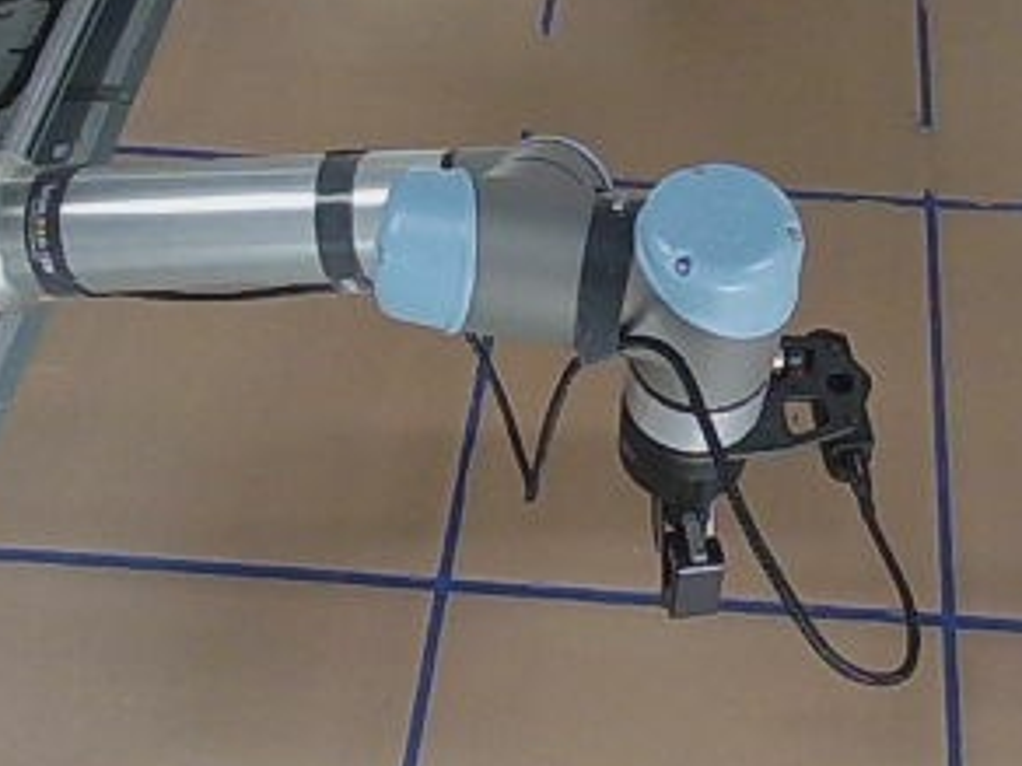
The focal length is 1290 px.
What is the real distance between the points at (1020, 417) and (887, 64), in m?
0.413
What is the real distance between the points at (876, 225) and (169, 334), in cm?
65.2
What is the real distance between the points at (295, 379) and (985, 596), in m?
0.608
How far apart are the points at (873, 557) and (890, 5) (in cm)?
61.8
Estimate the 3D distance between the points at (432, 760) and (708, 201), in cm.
58.6
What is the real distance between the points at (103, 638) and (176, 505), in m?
0.113
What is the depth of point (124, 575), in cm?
103.1
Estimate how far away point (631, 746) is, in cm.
95.4
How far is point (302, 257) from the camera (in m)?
0.719
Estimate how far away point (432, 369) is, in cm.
113.4
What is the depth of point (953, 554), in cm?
103.8
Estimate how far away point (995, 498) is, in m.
1.065
